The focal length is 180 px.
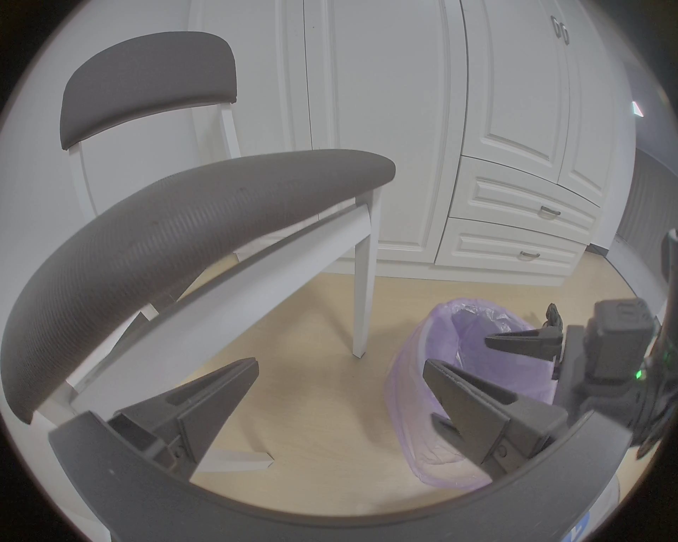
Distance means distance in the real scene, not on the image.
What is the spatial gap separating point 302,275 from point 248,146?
531mm

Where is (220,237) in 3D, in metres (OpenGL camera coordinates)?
(-0.046, 0.014, -0.064)

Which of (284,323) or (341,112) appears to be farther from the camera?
(284,323)

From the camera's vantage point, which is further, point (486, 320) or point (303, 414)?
point (303, 414)

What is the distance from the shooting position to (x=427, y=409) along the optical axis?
0.169 metres

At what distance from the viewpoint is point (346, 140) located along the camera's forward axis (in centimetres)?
41.1

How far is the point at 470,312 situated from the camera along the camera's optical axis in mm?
254

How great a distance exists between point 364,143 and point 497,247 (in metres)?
0.558

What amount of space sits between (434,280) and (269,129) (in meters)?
0.749

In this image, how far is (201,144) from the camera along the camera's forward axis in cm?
43.5

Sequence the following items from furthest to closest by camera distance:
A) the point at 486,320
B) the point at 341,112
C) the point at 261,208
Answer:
the point at 341,112 > the point at 486,320 > the point at 261,208

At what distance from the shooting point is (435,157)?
0.396 metres

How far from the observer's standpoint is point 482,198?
427 mm

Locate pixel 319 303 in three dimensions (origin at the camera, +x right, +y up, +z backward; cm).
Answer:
(-6.0, -10.6, -59.4)

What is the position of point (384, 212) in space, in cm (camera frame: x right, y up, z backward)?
(13.7, 17.7, -52.5)

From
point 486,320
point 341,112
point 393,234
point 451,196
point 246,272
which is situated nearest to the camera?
point 246,272

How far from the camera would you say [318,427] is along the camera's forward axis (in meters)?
0.313

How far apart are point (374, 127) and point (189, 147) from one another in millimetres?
766

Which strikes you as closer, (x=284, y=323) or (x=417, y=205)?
(x=417, y=205)

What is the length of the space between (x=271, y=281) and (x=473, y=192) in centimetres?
58.0

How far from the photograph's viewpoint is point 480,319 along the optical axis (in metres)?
0.256

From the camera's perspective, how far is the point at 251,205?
0.073 m

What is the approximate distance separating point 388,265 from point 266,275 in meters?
0.582
